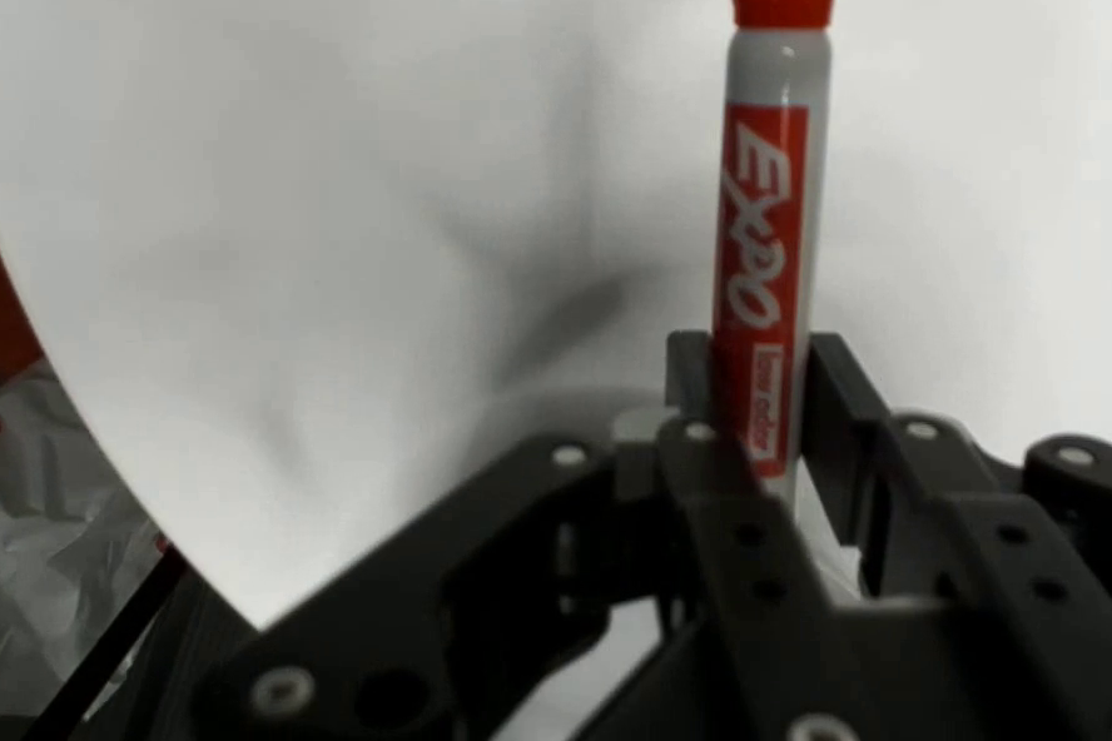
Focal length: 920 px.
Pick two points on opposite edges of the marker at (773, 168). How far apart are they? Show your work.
Actual size ≈ 1.6 cm
Opposite edges: (722, 164), (821, 173)
Size in pixels = √((821 - 722)² + (173 - 164)²) = 99 px
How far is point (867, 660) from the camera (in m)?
0.09
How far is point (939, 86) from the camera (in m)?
0.27
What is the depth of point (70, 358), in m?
0.29
